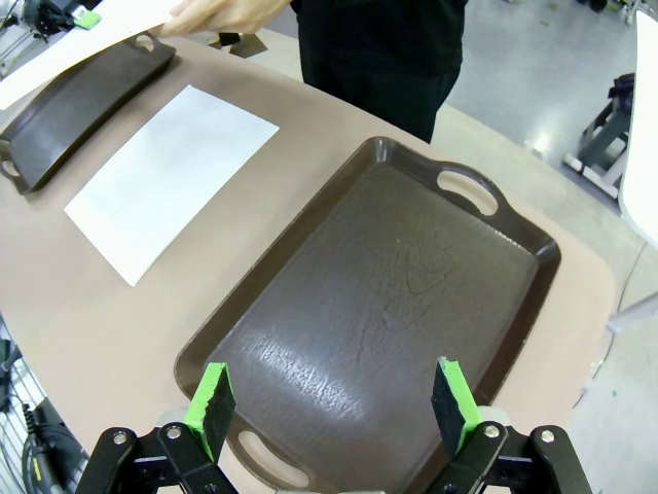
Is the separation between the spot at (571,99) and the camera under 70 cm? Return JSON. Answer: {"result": false}
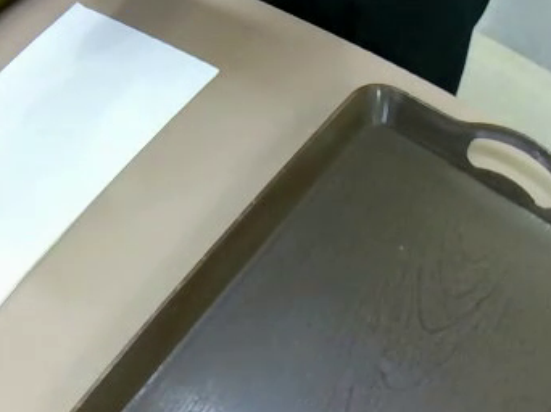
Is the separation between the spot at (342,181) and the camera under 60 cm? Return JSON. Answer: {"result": true}
